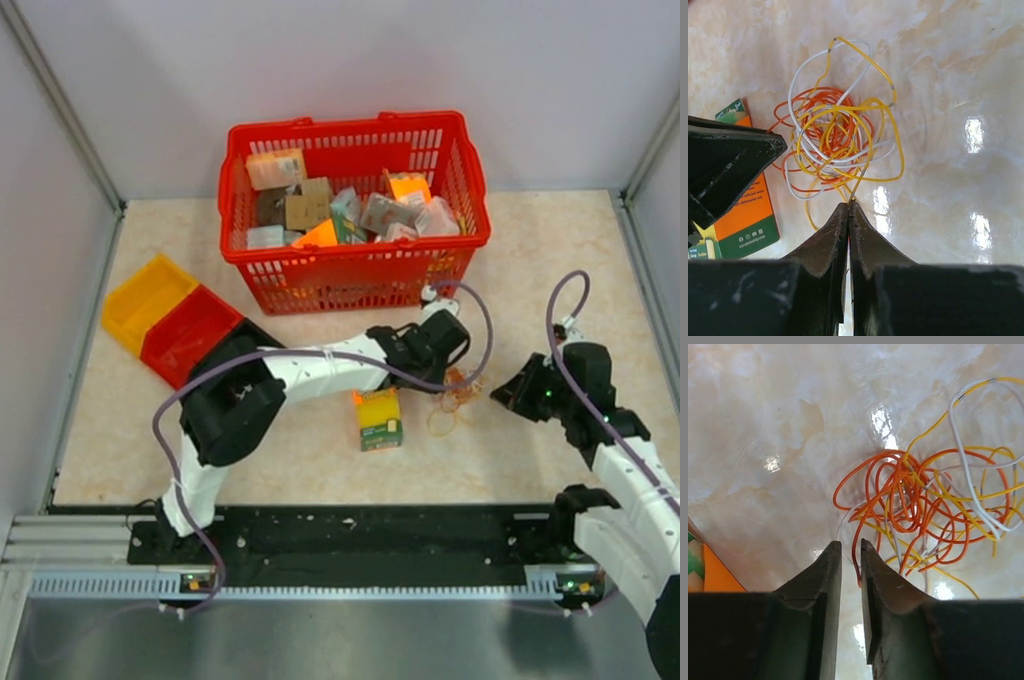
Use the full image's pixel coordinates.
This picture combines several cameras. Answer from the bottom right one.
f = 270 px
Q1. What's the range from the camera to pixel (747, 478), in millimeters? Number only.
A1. 159

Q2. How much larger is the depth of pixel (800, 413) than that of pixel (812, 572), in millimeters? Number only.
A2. 57

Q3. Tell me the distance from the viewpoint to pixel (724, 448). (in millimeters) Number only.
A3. 152

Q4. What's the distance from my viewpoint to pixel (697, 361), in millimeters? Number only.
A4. 139

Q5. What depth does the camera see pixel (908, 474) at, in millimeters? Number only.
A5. 172

